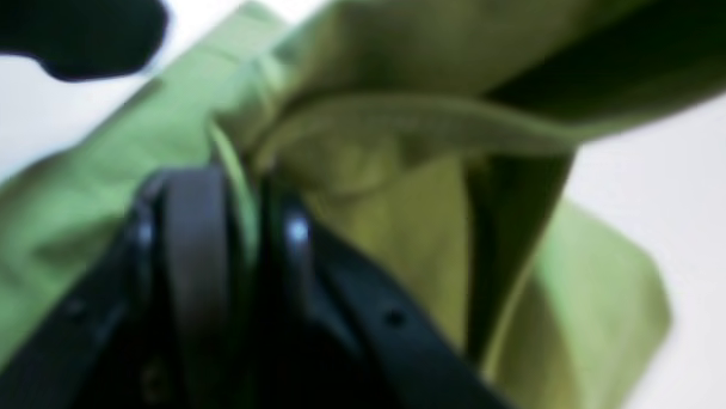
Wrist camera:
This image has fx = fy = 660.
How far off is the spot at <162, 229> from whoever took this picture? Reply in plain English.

The camera is 0.094 m from the spot at <162, 229>.

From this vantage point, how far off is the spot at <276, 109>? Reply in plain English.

It's 0.115 m away.

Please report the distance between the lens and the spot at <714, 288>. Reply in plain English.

Estimated at 0.281 m.

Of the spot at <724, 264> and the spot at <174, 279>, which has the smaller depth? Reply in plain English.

Pretty sure it's the spot at <174, 279>.

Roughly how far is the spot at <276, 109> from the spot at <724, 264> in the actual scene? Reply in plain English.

Close to 0.235 m.

